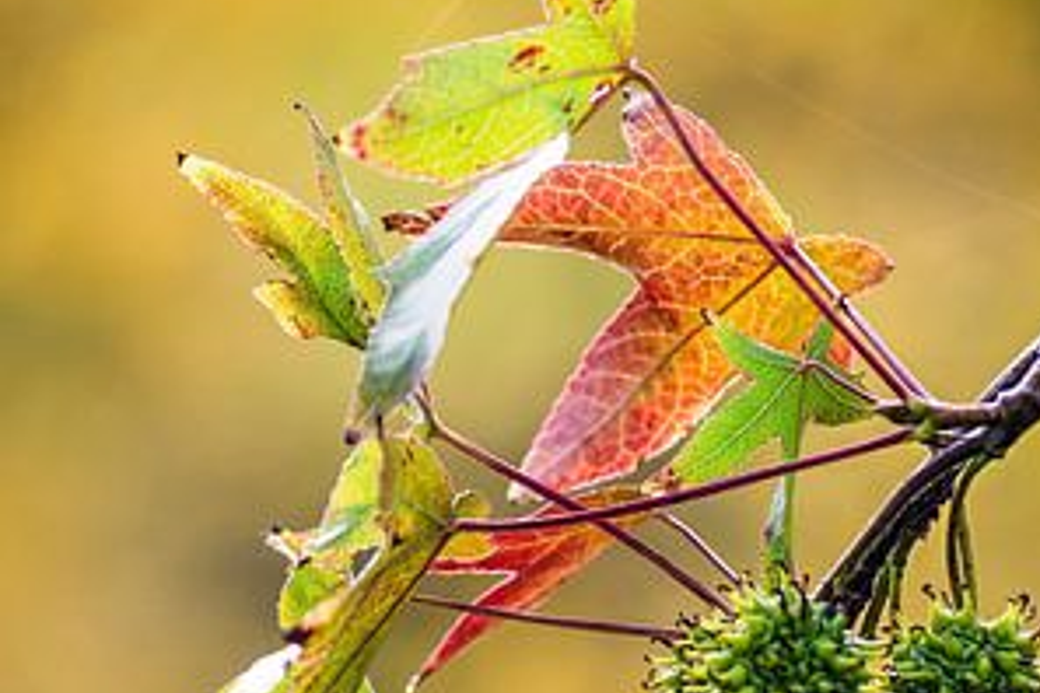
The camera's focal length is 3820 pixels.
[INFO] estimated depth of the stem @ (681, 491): 0.524 m
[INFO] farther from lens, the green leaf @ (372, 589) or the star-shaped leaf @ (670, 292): the star-shaped leaf
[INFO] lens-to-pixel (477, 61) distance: 0.531 m
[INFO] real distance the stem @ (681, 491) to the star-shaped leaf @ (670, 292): 0.082 m
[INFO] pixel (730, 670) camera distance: 0.514 m
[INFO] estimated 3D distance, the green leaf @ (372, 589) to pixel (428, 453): 0.020 m
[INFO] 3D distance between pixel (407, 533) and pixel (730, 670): 0.047 m
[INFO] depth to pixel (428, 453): 0.508 m
